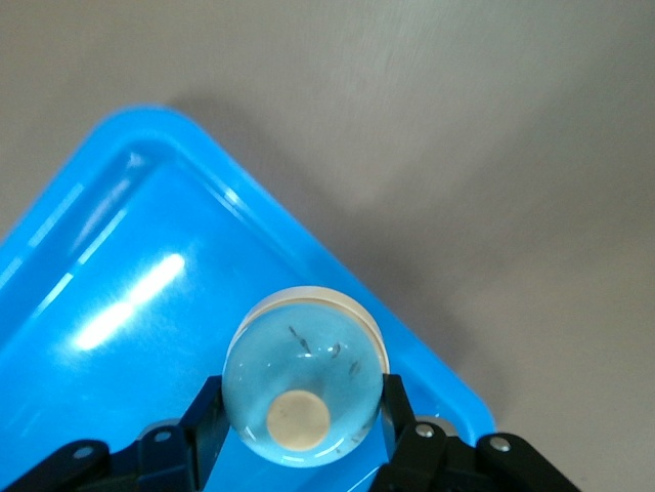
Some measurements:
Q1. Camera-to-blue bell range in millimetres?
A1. About 127 mm

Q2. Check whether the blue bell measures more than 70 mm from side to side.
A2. No

